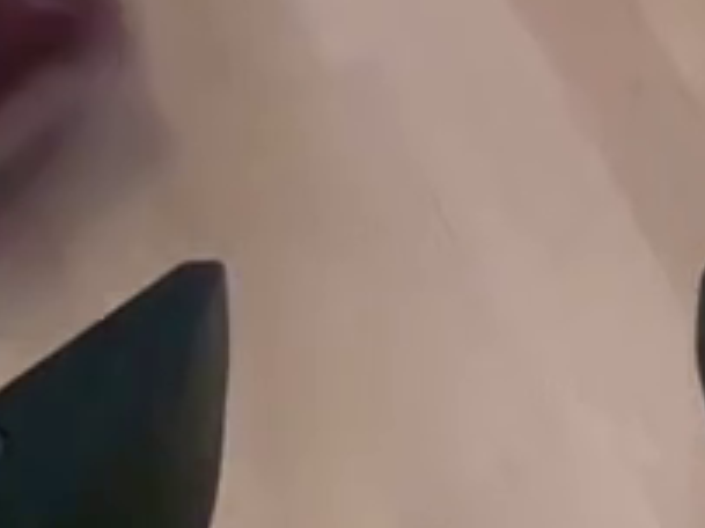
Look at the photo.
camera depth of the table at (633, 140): 0.497 m
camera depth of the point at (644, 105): 0.502 m
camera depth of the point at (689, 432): 0.446 m
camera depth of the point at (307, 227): 0.501 m
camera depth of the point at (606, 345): 0.464 m
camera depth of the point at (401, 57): 0.529 m
